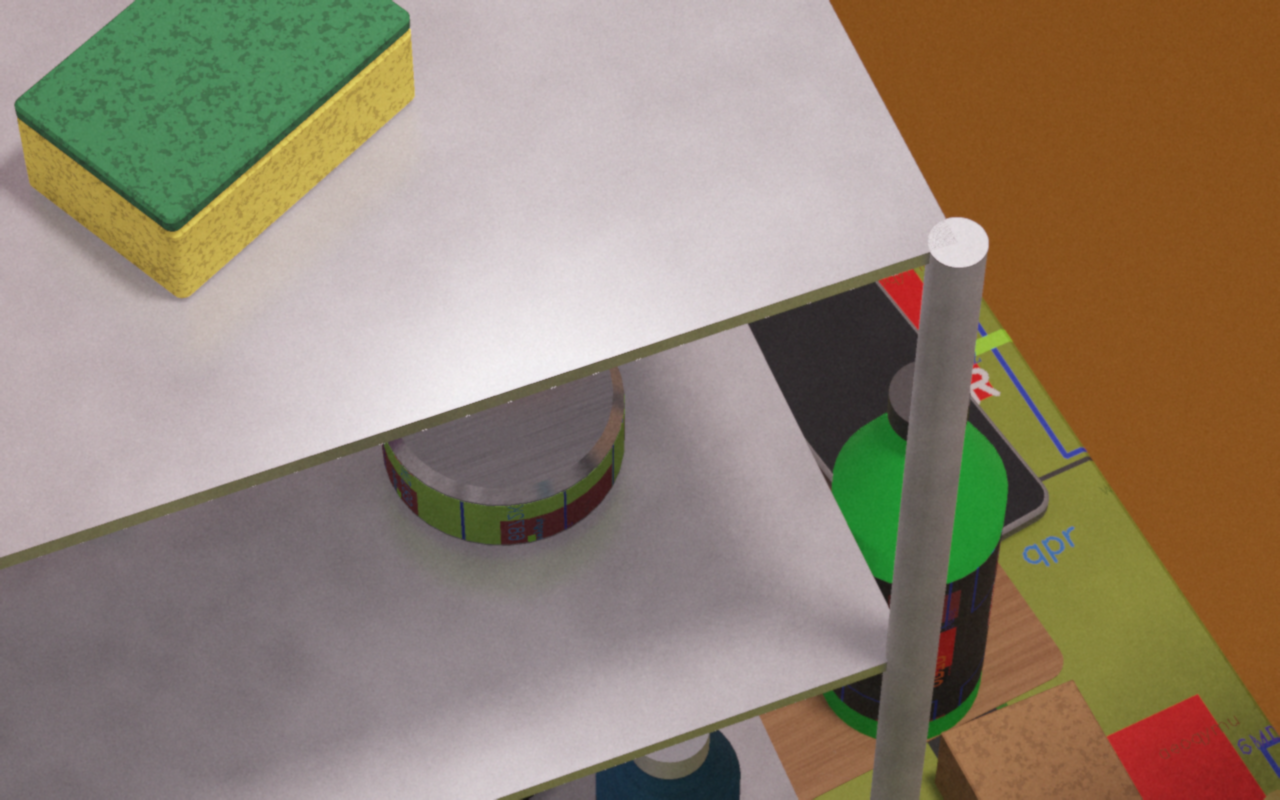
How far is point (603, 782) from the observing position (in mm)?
1606

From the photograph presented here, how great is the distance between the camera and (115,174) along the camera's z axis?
1.220m

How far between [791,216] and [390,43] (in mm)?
128

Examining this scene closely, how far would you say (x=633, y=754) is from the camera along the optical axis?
1443mm

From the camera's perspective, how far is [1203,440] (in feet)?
9.088

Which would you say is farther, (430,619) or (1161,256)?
(1161,256)

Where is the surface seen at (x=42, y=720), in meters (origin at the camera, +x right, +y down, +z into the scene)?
(-0.201, 0.108, 1.446)

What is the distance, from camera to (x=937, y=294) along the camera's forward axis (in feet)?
4.160

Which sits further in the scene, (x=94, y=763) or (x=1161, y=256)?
(x=1161, y=256)

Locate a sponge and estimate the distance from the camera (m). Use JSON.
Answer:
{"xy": [210, 121], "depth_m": 1.231}

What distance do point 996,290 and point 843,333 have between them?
3.353 ft

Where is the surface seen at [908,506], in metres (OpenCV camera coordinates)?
(0.086, 0.034, 1.371)

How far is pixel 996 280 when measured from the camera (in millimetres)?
2838

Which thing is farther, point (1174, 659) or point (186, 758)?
point (1174, 659)

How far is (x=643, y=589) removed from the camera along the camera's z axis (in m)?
1.475

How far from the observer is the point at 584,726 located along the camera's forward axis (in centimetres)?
144.5

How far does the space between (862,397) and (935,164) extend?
1.101 metres

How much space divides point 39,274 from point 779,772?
21.53 inches
